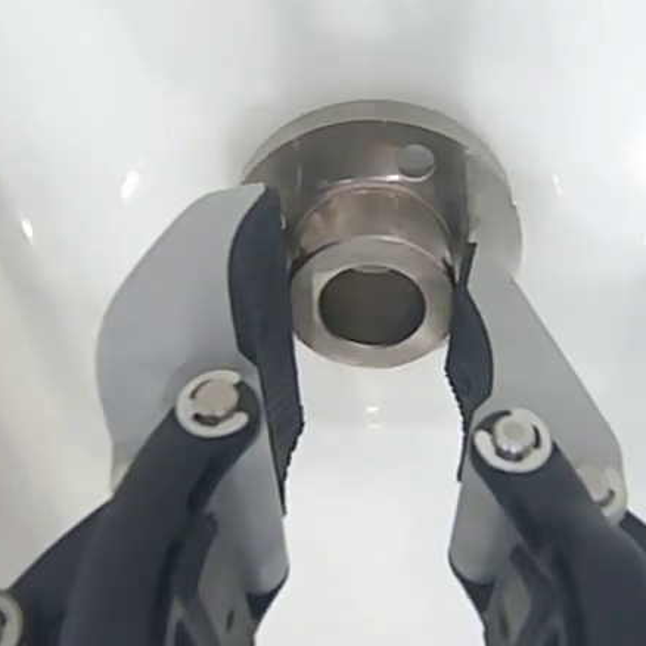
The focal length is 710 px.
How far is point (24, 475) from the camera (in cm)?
20.7
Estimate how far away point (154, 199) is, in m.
0.144
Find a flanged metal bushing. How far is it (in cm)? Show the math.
Location: (382, 189)
Edge pixels: (351, 103), (432, 348)
Size in pixels = √((432 - 351)² + (348 - 103)²) = 258 px
Actual size ≈ 4.7 cm
Distance from the camera = focal length × actual size / size in pixels = 710 × 4.7 / 258 = 12.9 cm
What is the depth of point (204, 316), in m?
0.100
